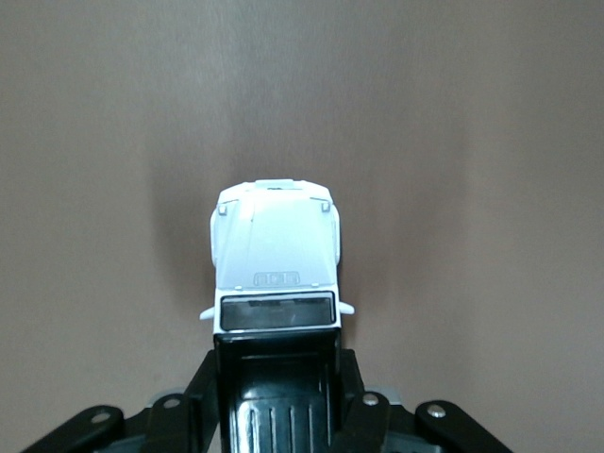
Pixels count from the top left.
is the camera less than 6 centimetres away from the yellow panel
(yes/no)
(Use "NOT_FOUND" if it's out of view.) NOT_FOUND
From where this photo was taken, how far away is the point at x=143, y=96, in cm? 15.9
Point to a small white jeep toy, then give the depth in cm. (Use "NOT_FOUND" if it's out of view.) x=275, y=263, 14.0 centimetres
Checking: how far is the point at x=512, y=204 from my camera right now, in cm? 17.3
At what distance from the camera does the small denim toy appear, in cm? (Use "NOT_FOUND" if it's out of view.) NOT_FOUND
